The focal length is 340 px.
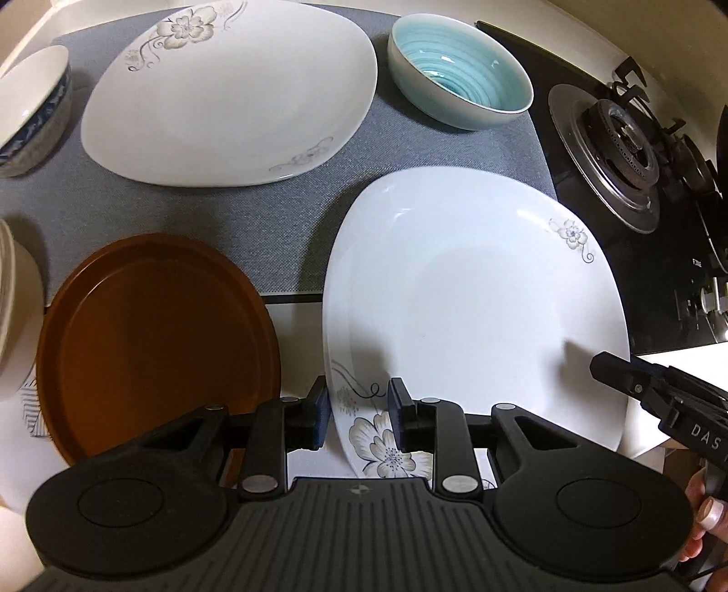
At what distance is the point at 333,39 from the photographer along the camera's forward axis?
0.695 ft

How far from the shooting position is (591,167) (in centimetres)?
27.9

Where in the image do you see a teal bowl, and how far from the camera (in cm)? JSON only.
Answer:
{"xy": [460, 73], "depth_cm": 24.1}

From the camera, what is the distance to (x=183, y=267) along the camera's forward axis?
0.568 ft

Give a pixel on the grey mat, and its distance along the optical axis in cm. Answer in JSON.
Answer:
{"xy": [255, 219], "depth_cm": 19.7}

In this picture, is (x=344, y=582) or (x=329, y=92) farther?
(x=329, y=92)

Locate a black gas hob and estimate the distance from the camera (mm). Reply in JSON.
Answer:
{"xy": [637, 150], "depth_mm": 268}

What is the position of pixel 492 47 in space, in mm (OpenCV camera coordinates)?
(113, -227, 221)

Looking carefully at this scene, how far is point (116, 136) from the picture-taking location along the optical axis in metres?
0.16

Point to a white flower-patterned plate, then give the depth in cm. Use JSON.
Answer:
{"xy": [478, 301], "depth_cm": 20.6}

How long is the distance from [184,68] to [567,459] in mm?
320

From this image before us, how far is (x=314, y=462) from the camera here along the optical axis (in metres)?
0.17

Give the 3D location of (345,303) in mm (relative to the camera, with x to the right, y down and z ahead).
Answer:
(-9, -1, 172)

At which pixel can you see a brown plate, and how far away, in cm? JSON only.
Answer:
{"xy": [155, 337], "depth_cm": 16.5}

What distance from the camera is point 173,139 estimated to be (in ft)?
0.62

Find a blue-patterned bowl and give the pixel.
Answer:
(32, 109)

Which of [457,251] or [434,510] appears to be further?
[457,251]

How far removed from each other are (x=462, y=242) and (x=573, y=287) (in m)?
0.10

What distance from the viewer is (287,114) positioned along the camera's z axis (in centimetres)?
21.1

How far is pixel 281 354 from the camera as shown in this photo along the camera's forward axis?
7.27 inches

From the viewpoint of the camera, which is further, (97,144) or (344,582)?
(97,144)

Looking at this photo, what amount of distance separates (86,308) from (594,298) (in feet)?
1.13

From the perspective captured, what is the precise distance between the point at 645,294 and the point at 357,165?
0.32 meters
